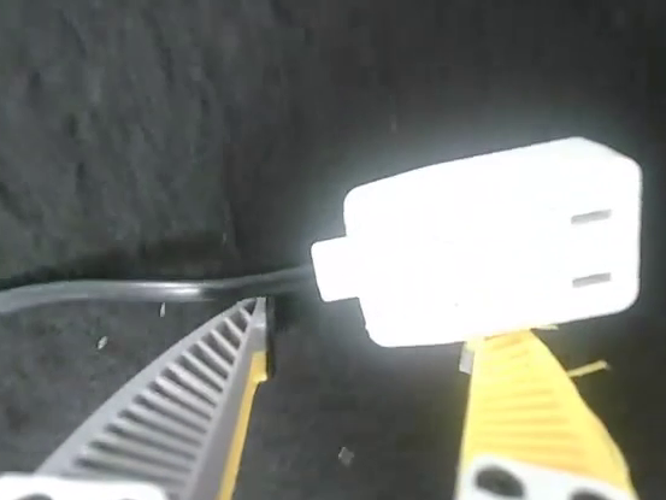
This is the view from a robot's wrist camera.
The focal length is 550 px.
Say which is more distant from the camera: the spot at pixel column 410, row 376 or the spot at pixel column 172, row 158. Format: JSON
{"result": "spot at pixel column 410, row 376"}
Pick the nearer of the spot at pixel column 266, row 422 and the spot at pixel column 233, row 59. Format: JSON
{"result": "spot at pixel column 233, row 59"}
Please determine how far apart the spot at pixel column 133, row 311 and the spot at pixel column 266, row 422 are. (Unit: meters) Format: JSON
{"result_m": 0.042}
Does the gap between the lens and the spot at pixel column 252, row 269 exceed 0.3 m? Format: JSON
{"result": false}
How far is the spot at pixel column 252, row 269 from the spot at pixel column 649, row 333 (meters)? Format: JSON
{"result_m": 0.094}
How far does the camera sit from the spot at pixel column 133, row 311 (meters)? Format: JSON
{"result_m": 0.122}
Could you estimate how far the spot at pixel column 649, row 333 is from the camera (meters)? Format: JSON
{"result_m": 0.131}
